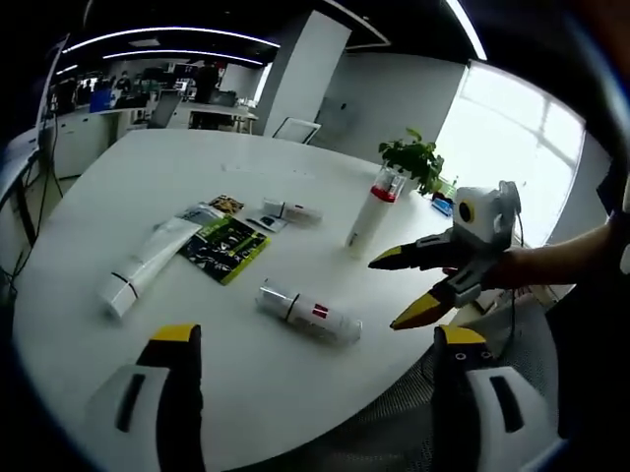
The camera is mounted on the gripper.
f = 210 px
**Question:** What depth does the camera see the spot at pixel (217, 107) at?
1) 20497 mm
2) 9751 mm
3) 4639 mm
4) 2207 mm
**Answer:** 4)

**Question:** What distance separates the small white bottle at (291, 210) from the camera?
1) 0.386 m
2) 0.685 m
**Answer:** 1)

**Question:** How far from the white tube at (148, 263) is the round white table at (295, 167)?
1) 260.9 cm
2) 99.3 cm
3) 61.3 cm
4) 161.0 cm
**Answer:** 3)

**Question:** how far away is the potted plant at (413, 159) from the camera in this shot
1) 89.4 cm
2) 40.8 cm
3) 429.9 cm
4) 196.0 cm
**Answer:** 1)

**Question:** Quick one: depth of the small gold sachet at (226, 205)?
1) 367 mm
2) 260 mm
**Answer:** 1)

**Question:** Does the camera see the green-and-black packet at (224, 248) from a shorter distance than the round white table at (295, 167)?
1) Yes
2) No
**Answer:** 1)

